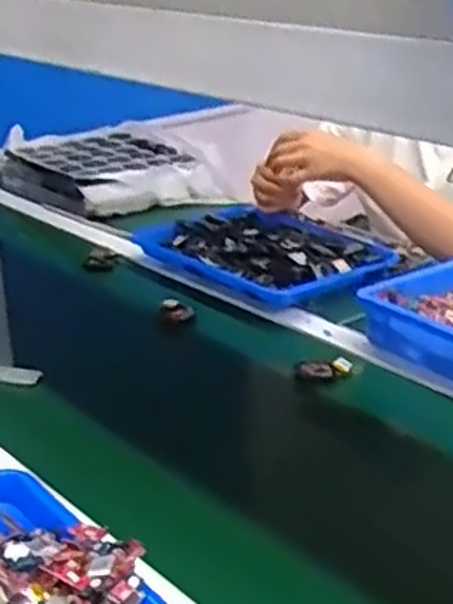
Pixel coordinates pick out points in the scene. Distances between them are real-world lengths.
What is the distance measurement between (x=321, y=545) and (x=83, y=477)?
35.4 cm

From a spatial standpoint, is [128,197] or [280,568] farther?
[128,197]

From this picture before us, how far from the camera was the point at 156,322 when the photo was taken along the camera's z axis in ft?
3.585

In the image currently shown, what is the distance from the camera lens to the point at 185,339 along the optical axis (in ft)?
3.608

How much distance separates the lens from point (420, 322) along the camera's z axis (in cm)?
92.6

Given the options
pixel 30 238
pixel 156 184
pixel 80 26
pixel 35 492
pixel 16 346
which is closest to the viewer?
pixel 80 26

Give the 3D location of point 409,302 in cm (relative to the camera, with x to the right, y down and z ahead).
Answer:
(20.9, 0.0, 98.0)

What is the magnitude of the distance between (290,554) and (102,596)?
2.254 ft

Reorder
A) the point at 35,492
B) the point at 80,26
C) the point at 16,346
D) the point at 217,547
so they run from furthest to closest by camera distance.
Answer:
the point at 16,346, the point at 217,547, the point at 35,492, the point at 80,26

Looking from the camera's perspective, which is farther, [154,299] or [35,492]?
[154,299]

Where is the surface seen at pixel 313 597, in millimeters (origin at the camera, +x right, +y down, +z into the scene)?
(121, 412, 1169)

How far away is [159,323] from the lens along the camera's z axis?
109.0 centimetres

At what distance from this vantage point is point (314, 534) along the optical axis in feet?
3.878

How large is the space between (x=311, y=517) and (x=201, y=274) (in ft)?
1.217

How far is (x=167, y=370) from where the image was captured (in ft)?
3.635

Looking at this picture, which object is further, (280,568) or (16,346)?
(16,346)

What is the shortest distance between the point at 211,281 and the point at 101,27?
0.612m

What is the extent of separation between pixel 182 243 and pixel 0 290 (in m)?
0.629

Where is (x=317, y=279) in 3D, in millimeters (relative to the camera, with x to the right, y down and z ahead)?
(113, -28, 1071)

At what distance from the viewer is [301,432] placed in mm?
1177

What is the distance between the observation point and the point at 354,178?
3.783 ft

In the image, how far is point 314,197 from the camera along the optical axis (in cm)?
144.5

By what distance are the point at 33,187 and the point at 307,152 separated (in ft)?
1.791
